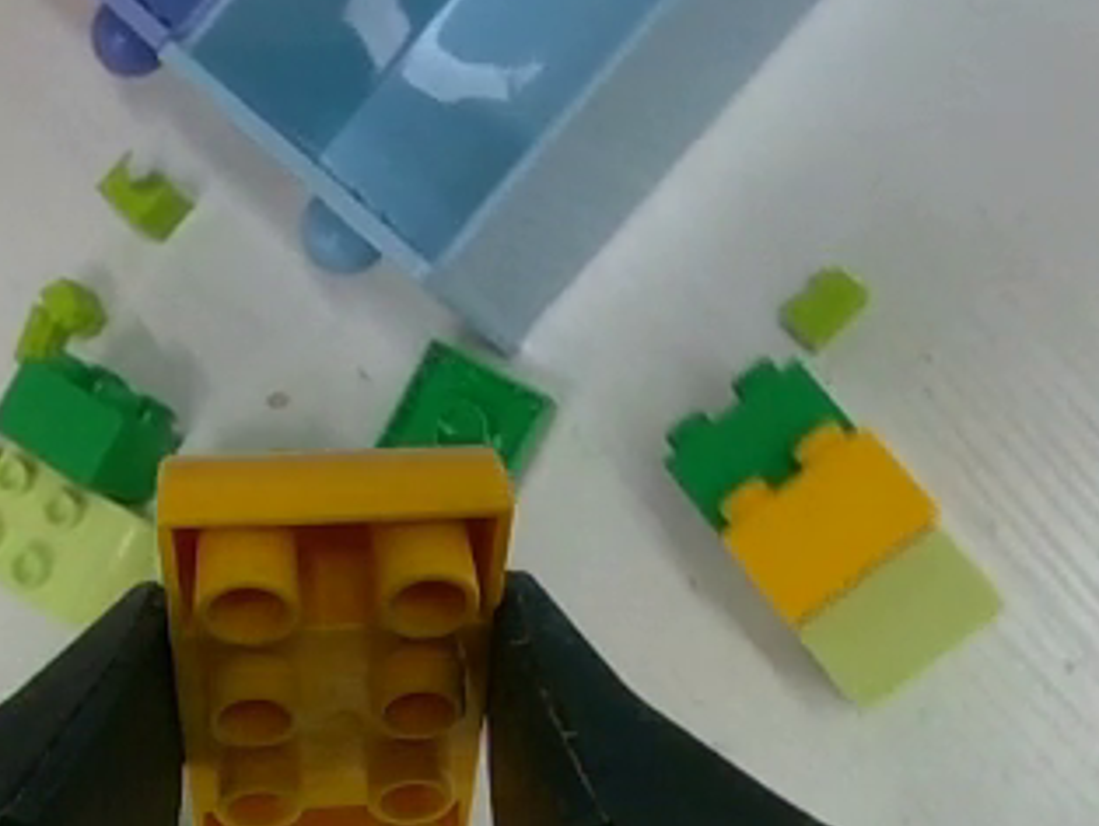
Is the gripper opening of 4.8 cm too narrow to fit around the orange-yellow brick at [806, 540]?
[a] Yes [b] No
[b]
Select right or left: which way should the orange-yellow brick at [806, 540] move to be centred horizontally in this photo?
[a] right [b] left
[b]
